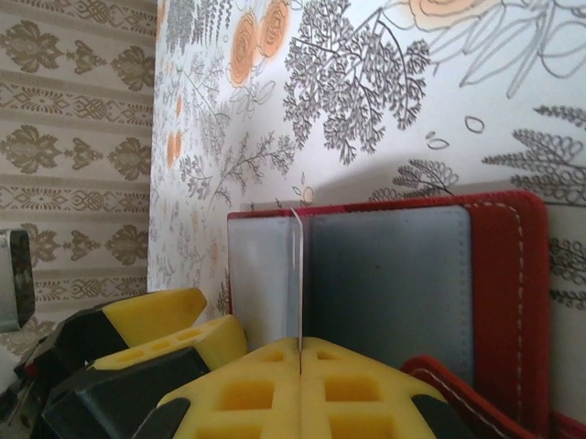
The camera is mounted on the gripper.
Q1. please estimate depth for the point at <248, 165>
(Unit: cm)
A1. Roughly 20 cm.

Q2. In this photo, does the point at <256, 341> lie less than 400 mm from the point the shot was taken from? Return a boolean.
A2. True

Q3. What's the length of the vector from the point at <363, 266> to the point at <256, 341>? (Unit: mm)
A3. Roughly 75 mm.

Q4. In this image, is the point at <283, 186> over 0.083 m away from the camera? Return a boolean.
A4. True

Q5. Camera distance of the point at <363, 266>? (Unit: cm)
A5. Roughly 10 cm.

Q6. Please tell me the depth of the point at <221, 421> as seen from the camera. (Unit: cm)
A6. Roughly 6 cm.

